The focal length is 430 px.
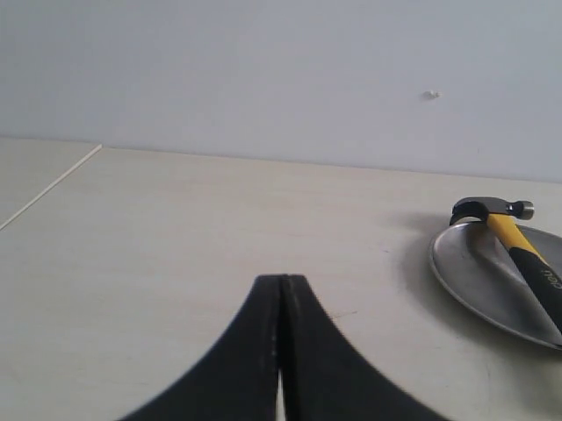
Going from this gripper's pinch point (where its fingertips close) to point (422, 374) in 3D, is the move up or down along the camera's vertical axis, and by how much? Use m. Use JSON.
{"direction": "down", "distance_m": 0.113}

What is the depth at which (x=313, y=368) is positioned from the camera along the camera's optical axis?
73 mm

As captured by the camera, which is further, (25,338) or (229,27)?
(229,27)

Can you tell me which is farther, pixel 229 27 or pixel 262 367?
pixel 229 27

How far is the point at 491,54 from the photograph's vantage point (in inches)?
23.21

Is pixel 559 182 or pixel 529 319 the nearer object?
pixel 529 319

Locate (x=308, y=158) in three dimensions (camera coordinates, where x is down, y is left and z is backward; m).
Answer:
(-0.053, -0.048, -0.701)

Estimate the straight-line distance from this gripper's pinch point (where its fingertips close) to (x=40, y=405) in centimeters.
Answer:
28.1

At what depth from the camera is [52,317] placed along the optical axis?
384 millimetres

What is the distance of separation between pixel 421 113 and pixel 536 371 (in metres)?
0.39

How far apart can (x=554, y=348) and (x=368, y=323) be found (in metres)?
0.15

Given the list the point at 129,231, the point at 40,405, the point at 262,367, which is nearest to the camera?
the point at 262,367

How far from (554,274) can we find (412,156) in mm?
333

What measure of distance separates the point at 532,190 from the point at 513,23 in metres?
0.24

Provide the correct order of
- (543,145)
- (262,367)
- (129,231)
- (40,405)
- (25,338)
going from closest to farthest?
(262,367), (40,405), (25,338), (129,231), (543,145)

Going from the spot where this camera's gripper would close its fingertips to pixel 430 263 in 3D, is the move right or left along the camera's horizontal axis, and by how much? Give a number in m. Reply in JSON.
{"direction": "right", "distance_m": 0.158}

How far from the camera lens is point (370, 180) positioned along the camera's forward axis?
657mm

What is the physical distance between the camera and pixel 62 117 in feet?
2.31

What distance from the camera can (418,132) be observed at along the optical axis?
25.95 inches

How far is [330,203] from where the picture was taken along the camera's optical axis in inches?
23.13

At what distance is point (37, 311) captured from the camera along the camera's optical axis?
0.39 meters

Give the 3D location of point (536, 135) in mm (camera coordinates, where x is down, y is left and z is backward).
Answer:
(-82, -381, -645)

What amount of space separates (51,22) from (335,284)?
0.54 meters

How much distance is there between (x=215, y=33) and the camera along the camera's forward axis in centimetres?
60.7

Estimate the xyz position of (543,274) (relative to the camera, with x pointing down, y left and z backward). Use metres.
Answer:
(0.072, -0.229, -0.379)

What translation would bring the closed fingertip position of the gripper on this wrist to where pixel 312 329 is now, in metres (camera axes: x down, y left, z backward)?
(-0.004, -0.005, 0.033)

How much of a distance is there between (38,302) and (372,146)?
493 mm
